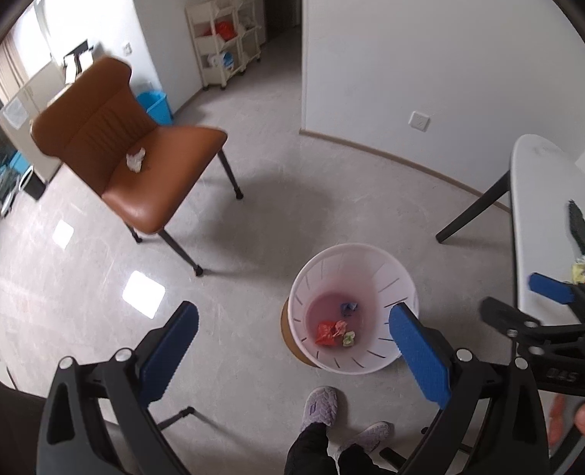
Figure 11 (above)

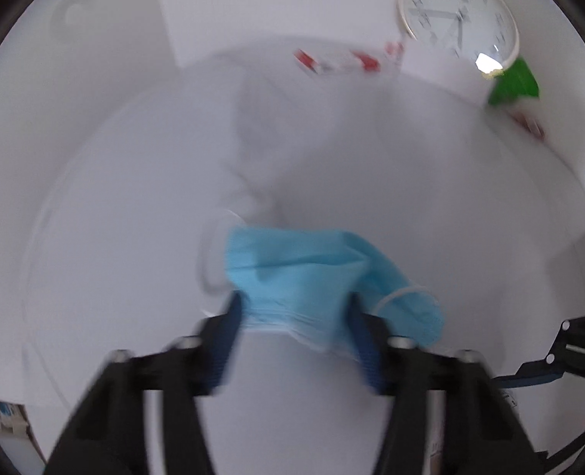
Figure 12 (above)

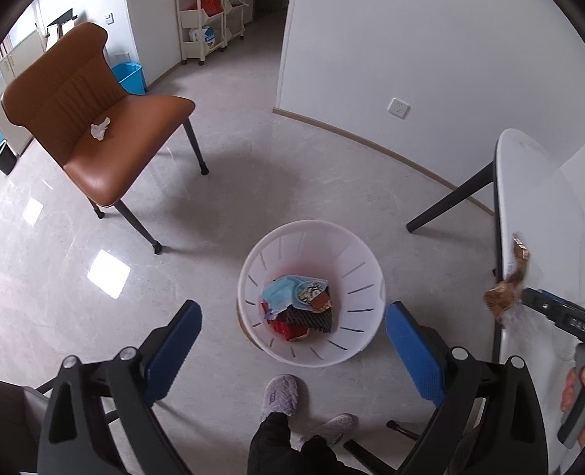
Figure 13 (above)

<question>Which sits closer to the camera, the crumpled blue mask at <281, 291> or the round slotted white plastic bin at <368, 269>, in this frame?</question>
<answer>That would be the round slotted white plastic bin.</answer>
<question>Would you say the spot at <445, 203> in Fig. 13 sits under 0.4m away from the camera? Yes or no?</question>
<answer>no</answer>
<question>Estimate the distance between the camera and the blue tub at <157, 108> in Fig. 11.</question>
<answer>Depth: 1.224m.</answer>
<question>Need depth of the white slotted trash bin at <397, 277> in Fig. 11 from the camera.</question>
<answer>0.460m from the camera.</answer>
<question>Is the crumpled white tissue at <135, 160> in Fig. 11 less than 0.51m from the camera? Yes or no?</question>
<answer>no</answer>
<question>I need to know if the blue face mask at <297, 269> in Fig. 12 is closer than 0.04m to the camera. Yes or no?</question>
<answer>no</answer>
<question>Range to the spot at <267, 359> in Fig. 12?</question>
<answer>I'd estimate 0.140m.</answer>
